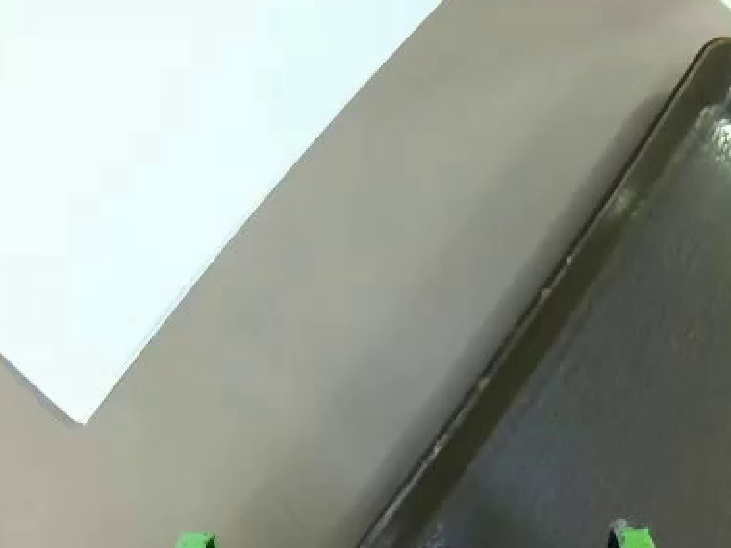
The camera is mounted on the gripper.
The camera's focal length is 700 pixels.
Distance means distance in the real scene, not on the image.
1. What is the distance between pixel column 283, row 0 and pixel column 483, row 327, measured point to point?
16.7 centimetres.
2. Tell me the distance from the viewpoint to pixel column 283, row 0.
29.2 centimetres.
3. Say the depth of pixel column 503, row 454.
24.3 centimetres.
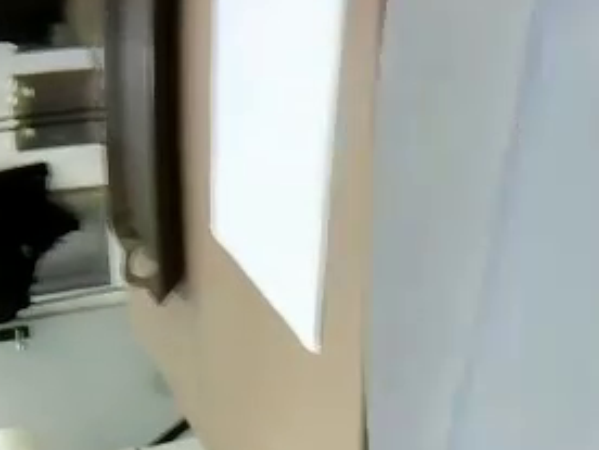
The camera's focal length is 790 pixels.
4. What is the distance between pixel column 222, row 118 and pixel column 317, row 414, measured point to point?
24.2 centimetres.
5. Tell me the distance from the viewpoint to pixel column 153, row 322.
95.2 centimetres.
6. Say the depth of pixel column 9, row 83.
416.6 centimetres.
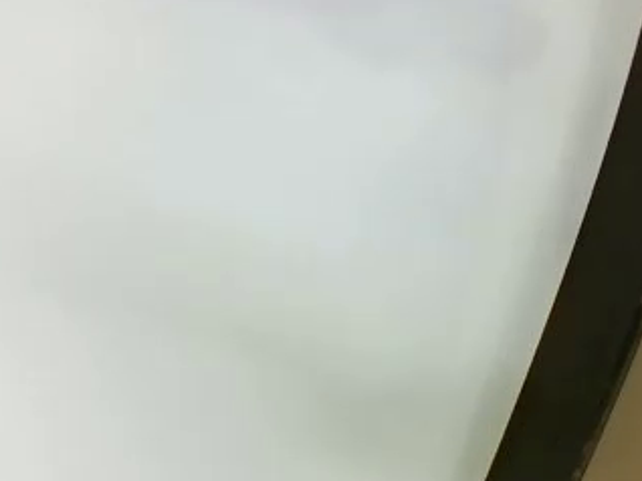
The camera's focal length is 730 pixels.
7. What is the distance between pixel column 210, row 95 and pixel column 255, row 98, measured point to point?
1.3 centimetres.
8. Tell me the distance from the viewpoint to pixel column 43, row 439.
24.2 centimetres.
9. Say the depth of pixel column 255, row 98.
19.8 centimetres.
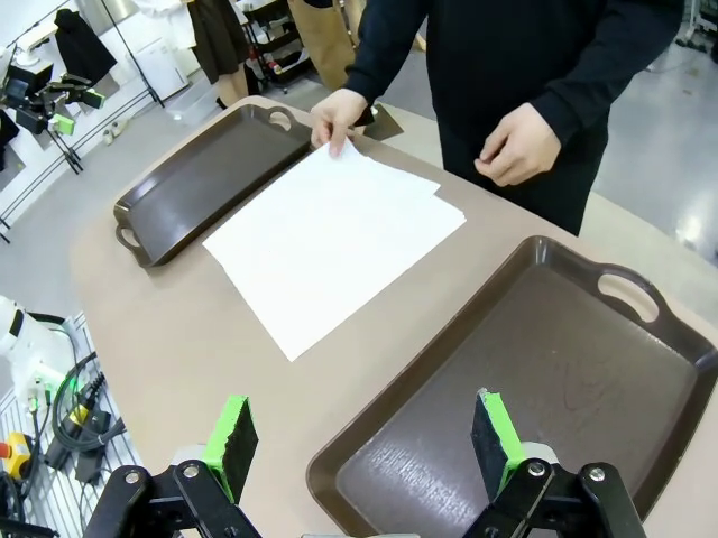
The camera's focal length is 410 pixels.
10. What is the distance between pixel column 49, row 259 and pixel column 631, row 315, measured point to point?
343.9 centimetres.
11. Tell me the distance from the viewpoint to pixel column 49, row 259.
247.4 centimetres.
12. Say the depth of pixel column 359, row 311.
49.2 centimetres.
